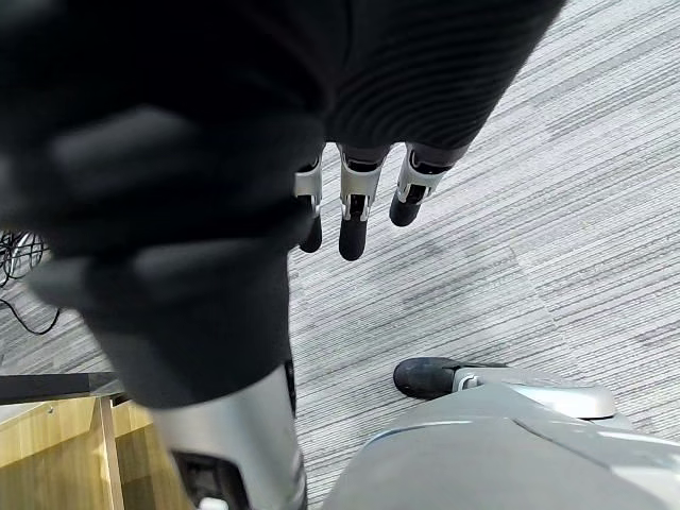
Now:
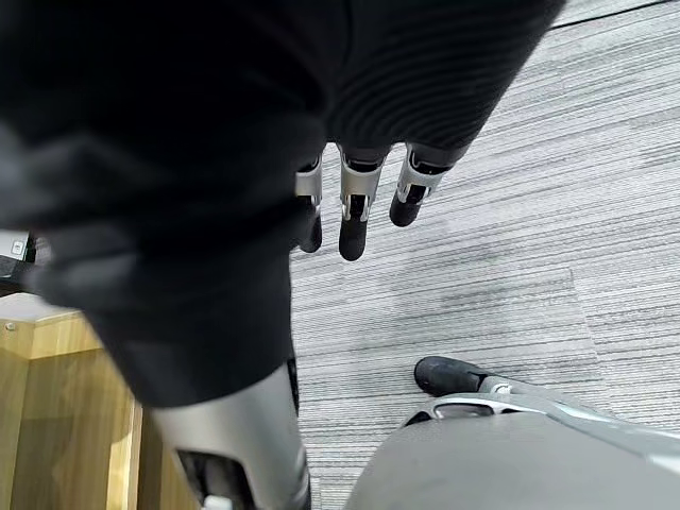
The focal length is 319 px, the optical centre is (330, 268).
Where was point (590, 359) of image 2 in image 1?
[549, 327]
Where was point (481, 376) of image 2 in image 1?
[454, 369]
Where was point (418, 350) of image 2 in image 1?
[392, 356]
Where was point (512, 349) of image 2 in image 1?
[477, 334]
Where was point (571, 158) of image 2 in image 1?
[487, 145]
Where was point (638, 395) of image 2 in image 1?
[600, 351]
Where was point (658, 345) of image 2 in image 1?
[606, 300]
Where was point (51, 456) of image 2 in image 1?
out of view
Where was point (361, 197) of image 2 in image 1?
on the gripper
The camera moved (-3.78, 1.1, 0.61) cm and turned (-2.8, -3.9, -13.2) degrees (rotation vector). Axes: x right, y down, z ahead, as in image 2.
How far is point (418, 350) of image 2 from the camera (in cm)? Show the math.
Same point in image 1: (392, 356)
Lens distortion: small
With the camera's turn undone = (392, 356) rotated by (2.8, 3.9, 13.2) degrees = (394, 355)
Shift in x = 394 - 418 = -24 px
Pixels from centre = 394 - 330 = 64 px
Depth = (focal length * move right - pixels from centre * move ahead) / shift = (319 * (-3.78) - 64 * 0.61) / (-24) = (-1205.82 - 39.04) / (-24) = -1244.86 / (-24) = 51.9 cm
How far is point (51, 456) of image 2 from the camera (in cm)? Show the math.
Same point in image 1: out of view, so can't triangulate
Estimated depth ~ 37.9 cm
